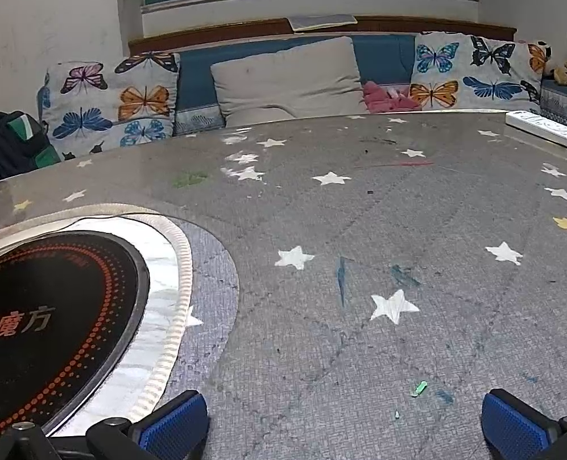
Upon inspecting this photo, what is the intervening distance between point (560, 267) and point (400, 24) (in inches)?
82.20

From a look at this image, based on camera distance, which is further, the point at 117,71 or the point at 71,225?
the point at 117,71

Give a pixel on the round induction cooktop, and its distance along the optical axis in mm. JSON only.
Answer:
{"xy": [4, 335], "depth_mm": 216}

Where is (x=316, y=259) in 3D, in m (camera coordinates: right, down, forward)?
(0.019, 0.017, 0.242)

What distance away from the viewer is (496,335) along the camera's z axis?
17.2 centimetres

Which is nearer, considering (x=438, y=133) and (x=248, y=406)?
(x=248, y=406)

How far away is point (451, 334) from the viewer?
176 mm

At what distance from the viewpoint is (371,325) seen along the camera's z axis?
7.44 inches

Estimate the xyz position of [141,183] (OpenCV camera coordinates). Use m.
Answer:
(-0.135, -0.047, 0.388)

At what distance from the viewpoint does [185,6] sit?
2121 mm

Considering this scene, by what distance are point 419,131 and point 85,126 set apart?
4.969ft

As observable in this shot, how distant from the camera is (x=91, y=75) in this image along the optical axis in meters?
1.567

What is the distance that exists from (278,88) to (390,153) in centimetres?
137.1

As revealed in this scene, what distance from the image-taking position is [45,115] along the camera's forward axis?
1573 millimetres

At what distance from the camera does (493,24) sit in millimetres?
2201

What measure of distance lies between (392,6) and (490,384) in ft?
8.601

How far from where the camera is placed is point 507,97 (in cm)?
161.8

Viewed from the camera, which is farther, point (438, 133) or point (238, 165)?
point (438, 133)
